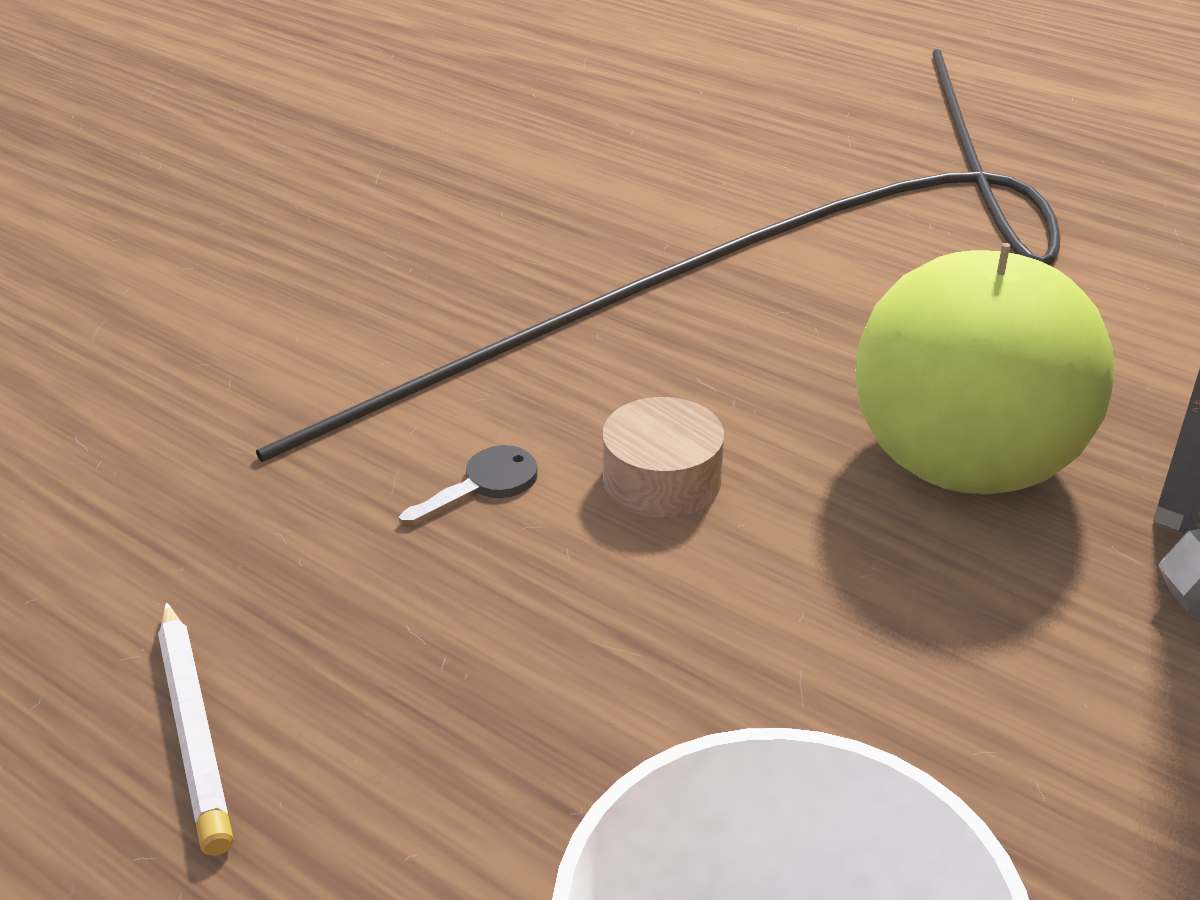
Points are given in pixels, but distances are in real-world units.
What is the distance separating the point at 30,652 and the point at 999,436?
30.1 cm

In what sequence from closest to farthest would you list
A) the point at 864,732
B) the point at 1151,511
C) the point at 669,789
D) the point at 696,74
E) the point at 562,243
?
1. the point at 669,789
2. the point at 864,732
3. the point at 1151,511
4. the point at 562,243
5. the point at 696,74

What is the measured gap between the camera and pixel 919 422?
0.447m

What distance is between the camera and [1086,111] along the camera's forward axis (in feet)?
2.347

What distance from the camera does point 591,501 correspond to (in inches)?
18.96

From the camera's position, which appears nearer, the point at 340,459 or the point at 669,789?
the point at 669,789

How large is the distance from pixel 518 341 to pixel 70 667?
0.209 m

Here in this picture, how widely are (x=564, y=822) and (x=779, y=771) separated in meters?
0.097

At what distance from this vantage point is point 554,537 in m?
0.467

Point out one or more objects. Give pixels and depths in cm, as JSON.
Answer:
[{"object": "cylinder", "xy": [662, 456], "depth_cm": 46.8}]

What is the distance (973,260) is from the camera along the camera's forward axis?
45.8cm

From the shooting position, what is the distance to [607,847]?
285mm

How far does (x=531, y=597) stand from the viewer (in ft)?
1.461

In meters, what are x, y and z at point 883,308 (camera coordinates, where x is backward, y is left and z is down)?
(-0.464, -0.092, -0.046)

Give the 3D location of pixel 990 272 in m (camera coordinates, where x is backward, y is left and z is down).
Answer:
(-0.450, -0.123, -0.056)

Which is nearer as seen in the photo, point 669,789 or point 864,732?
point 669,789

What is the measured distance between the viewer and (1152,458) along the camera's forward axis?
0.497 m

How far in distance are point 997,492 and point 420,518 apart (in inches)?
7.46
